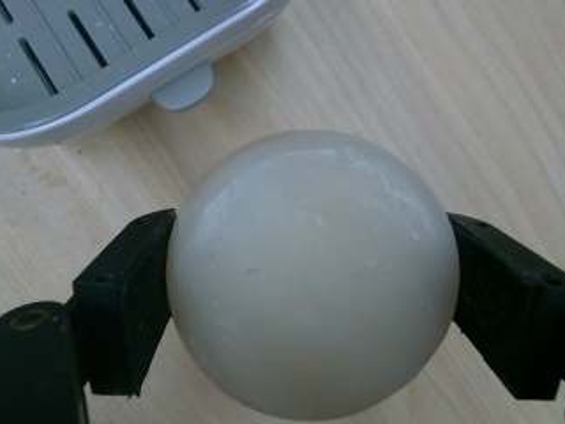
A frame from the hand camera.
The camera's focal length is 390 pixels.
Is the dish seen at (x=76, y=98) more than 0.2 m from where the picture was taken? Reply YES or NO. NO.
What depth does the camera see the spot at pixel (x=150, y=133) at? It's roughly 0.152 m from the lens.
